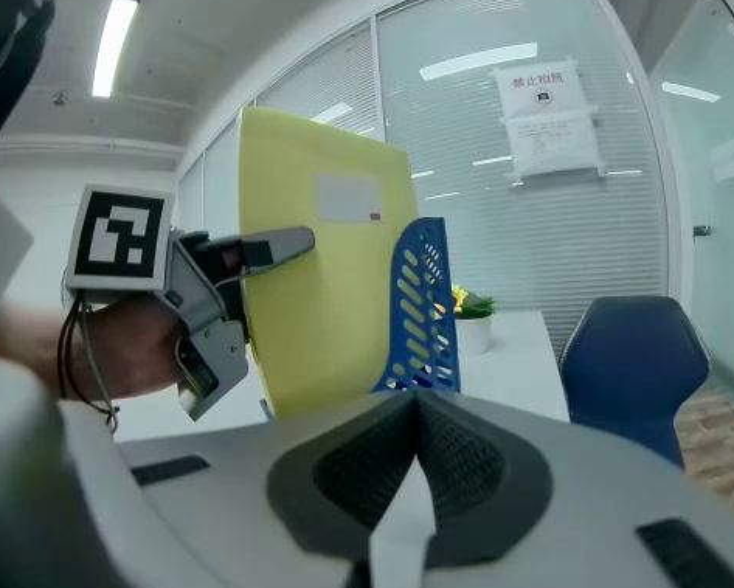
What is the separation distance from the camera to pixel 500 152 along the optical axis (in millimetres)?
678

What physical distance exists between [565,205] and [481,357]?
2.057ft

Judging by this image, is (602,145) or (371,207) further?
(602,145)

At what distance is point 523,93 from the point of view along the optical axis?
55.5 centimetres

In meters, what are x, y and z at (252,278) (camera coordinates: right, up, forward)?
(-0.102, 0.013, 0.205)

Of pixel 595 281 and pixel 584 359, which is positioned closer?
pixel 584 359

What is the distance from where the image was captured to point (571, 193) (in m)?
0.57

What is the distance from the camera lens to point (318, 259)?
0.25 metres

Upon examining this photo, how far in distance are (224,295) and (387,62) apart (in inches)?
51.53

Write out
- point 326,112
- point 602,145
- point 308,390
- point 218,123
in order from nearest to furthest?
1. point 308,390
2. point 602,145
3. point 326,112
4. point 218,123

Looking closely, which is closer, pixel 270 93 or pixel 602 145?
pixel 602 145

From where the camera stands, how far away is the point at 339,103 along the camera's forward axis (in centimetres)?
104.0

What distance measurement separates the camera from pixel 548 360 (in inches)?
15.89

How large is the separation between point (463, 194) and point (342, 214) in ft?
2.37

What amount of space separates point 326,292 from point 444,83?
105.5cm

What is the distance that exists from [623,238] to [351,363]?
94.7 cm

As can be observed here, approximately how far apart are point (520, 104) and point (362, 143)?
79.1 cm

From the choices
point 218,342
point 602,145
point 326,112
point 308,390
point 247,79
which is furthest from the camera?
point 247,79

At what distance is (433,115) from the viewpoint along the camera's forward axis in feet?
2.57

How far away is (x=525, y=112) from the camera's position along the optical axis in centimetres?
57.4

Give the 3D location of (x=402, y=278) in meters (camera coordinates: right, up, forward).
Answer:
(0.042, 0.018, 0.271)

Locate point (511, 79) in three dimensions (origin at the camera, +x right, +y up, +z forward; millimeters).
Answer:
(508, 816, 563)

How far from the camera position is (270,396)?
212mm
